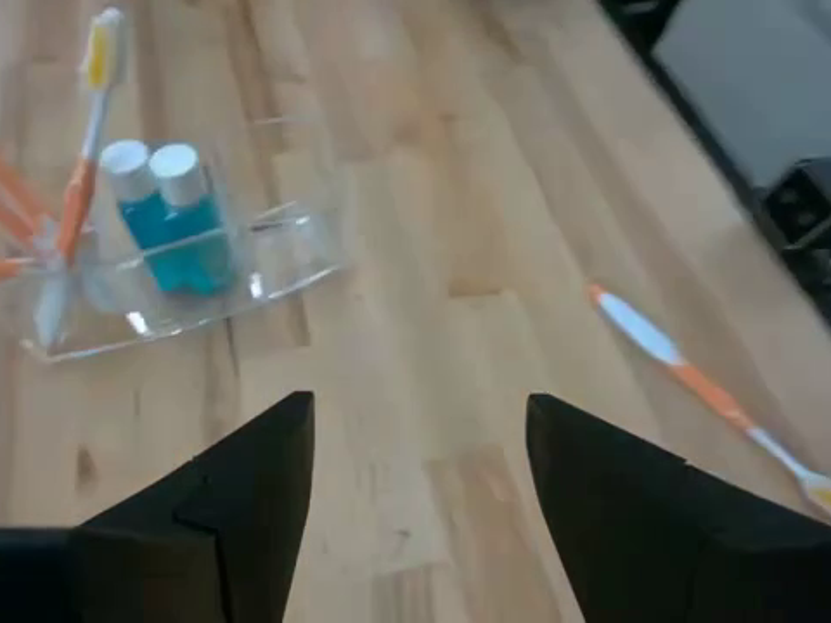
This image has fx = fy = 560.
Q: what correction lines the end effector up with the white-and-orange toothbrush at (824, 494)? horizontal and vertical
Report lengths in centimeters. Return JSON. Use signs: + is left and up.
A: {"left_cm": -23.3, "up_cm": -13.6}
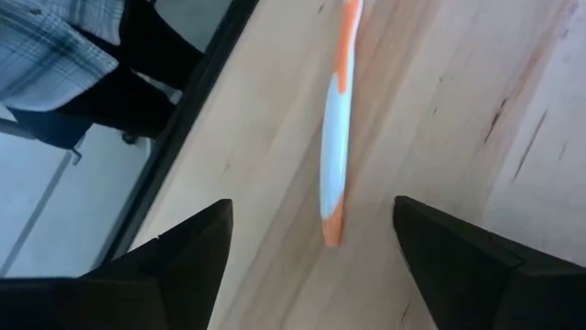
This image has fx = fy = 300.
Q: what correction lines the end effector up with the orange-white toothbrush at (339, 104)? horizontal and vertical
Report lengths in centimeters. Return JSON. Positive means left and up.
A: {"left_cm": -0.8, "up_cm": 3.6}
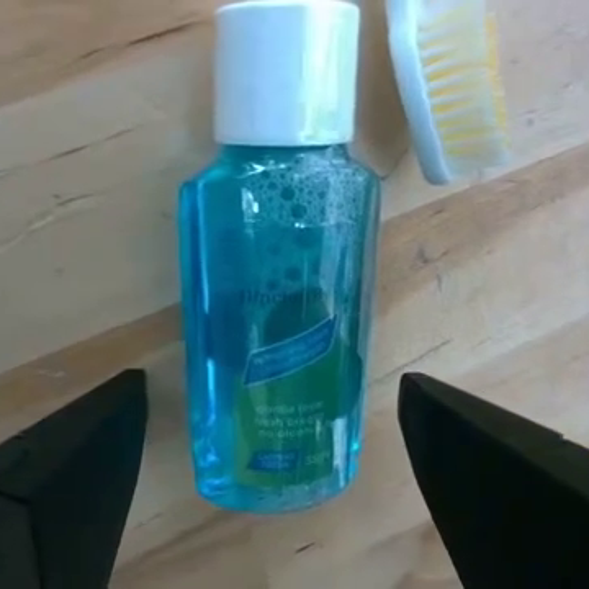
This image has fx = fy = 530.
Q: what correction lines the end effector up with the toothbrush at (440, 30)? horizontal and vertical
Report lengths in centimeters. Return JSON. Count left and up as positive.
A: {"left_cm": -2.7, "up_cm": 6.8}
